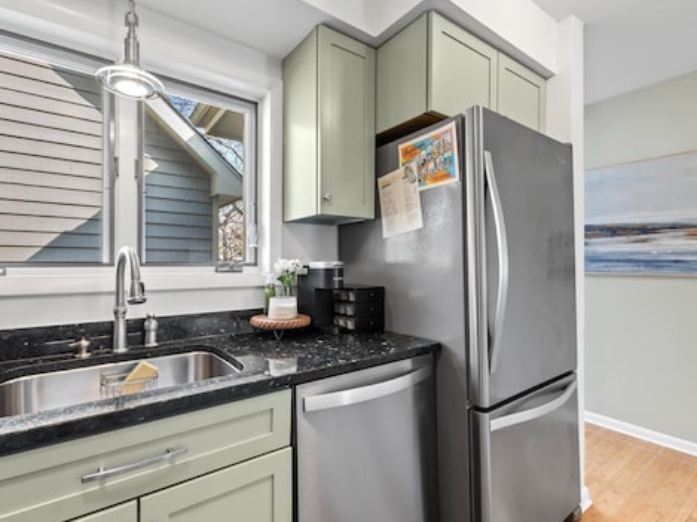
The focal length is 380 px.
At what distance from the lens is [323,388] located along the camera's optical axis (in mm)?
1133

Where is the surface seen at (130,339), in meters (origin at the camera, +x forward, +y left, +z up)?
(1.41, 0.87, -0.31)

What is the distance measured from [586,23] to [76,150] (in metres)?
2.57

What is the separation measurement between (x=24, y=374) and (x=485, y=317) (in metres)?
1.54

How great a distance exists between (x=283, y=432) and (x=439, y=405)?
70 centimetres

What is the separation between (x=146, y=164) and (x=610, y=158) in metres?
3.19

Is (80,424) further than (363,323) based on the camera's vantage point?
No

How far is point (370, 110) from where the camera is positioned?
1.85 m

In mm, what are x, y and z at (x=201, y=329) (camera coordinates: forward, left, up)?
(1593, 652, -304)

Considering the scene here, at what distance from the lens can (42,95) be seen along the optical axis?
4.63 feet

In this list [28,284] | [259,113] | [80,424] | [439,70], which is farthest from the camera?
[259,113]

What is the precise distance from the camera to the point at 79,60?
1.49 meters

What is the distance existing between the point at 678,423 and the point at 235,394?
3.11 meters

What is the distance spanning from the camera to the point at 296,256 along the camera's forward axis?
6.34 feet

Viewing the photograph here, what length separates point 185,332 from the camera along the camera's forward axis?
1.54m

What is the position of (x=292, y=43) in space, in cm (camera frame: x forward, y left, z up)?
(182, 27, 100)

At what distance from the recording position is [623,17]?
2.16 m

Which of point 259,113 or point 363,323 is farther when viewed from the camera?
point 259,113

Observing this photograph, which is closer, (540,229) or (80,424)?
(80,424)

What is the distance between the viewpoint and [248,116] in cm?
195

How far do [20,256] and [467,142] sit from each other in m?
1.69

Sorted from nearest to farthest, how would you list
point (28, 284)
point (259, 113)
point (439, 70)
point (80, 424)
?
point (80, 424)
point (28, 284)
point (439, 70)
point (259, 113)

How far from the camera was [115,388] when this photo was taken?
1219 millimetres
